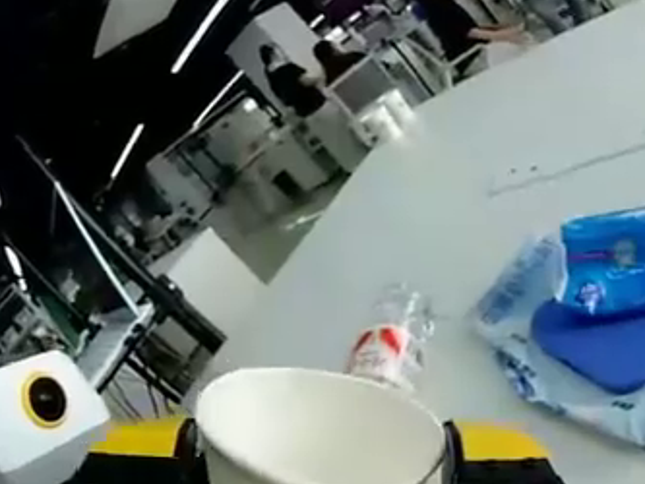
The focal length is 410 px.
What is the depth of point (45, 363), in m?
0.163
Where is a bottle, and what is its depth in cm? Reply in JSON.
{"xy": [390, 351], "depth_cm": 30.4}
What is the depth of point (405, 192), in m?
0.674
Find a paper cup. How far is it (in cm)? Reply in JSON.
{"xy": [320, 457], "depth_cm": 9.9}
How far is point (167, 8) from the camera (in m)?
3.164
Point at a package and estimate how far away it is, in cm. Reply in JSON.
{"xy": [638, 423], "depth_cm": 15.2}
